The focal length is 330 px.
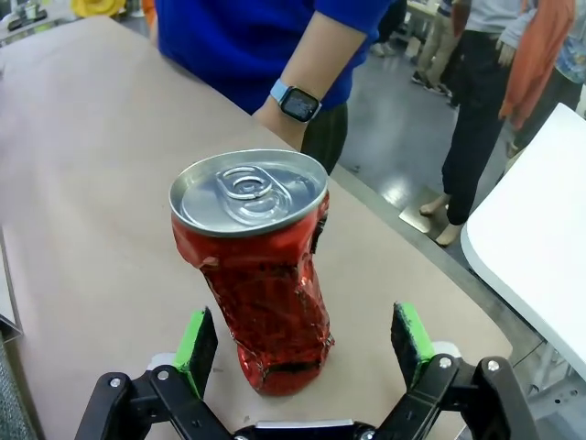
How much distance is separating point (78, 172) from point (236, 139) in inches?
6.40

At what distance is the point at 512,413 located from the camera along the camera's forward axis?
63mm

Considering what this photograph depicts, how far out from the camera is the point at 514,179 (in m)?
0.35

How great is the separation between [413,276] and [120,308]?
0.21m

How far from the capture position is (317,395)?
0.563ft

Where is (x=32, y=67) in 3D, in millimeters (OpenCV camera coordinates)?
(-515, -314, 450)

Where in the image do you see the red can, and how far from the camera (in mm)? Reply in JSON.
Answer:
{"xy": [263, 275], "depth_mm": 106}

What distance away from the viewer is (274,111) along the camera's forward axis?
0.37 meters

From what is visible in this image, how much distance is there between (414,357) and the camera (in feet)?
0.33

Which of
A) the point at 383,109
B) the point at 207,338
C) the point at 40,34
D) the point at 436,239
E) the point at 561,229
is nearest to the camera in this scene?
the point at 207,338

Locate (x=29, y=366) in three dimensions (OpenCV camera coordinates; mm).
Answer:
(-166, 87, 147)

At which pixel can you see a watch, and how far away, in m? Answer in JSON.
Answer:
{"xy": [298, 102], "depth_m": 0.355}

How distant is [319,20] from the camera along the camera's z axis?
31.5 centimetres

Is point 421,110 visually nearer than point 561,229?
No

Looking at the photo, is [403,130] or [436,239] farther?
[403,130]

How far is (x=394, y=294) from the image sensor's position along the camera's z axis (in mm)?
225

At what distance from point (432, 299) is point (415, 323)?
0.12m

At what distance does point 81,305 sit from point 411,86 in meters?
3.12

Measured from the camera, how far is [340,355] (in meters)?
0.19
